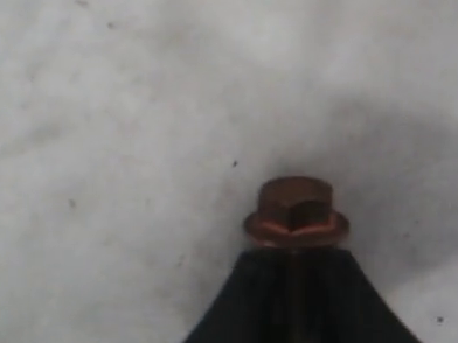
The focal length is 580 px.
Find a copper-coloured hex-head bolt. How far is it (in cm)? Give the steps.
Position in the image: (295, 217)
Edge pixels: (255, 212), (339, 212)
Span in pixels = 339 - 255 = 84 px
Actual span ≈ 1.6 cm
Distance = focal length × actual span / span in pixels = 580 × 1.6 / 84 = 11.0 cm
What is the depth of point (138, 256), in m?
0.114
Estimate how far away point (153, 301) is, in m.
0.116
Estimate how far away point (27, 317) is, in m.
0.113
